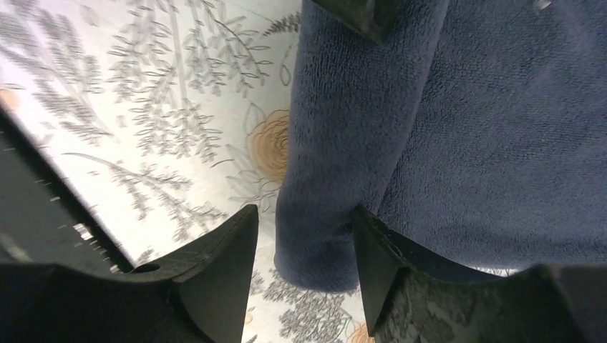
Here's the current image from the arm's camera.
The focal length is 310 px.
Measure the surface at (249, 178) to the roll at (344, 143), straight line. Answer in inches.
2.3
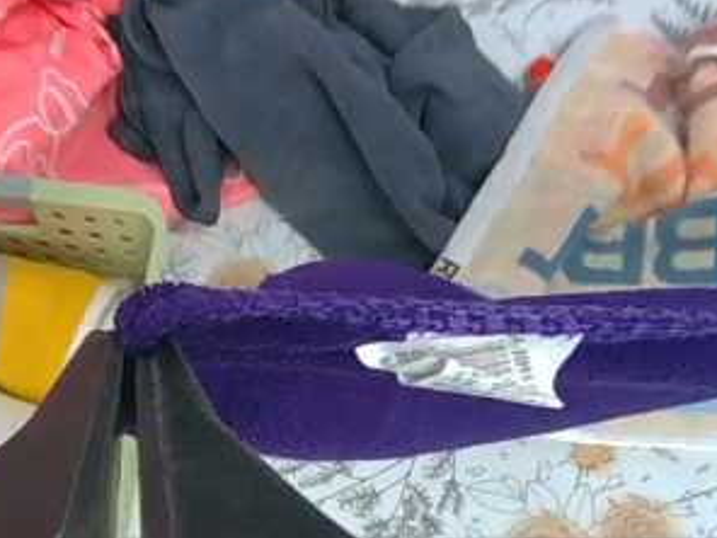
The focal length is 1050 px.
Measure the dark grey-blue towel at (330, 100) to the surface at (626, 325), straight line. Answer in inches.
14.1
